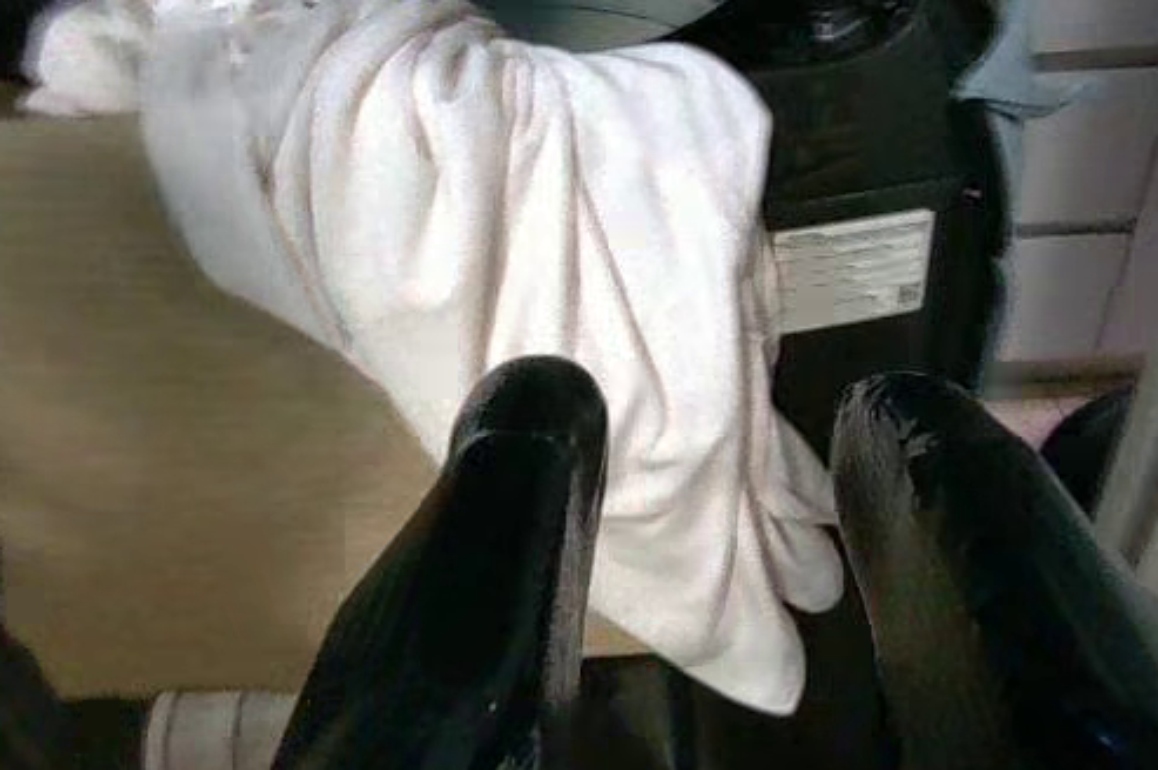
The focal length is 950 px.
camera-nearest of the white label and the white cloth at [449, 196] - the white cloth
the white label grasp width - 0.060 m
